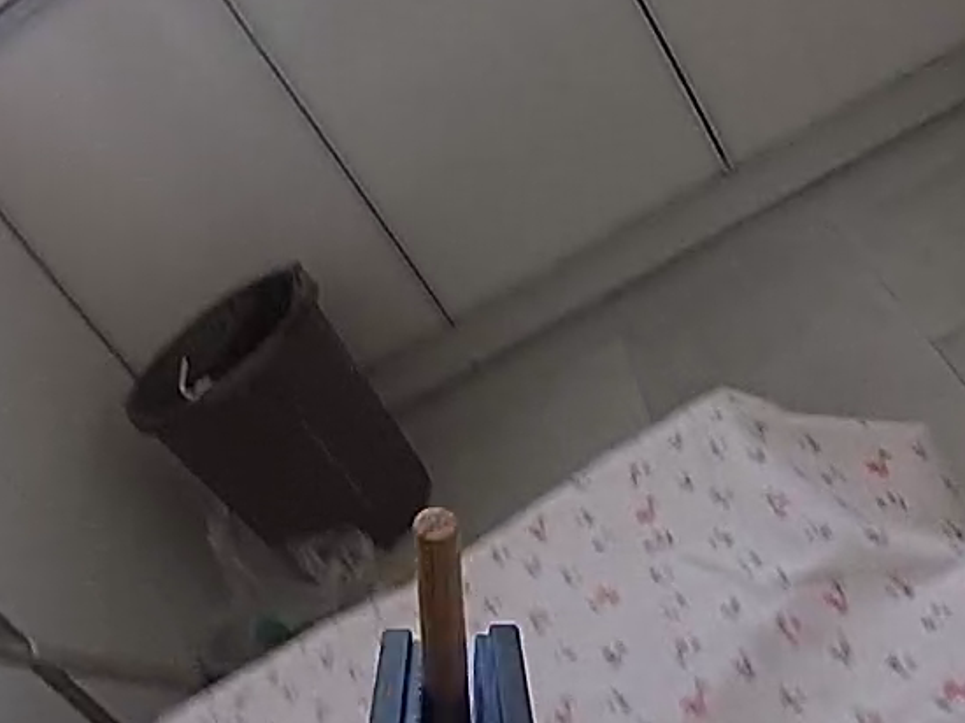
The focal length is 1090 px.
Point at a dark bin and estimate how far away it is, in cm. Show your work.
Pixel: (260, 393)
Opposite edges: (204, 482), (369, 384)
Apparent size = sqrt((369 - 204)^2 + (482 - 384)^2) = 192 px
Physical size: about 21.3 cm
Distance = focal length * physical size / apparent size = 1090 * 21.3 / 192 = 120.9 cm
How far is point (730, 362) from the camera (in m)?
1.165
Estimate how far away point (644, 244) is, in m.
1.356
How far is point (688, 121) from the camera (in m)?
1.263
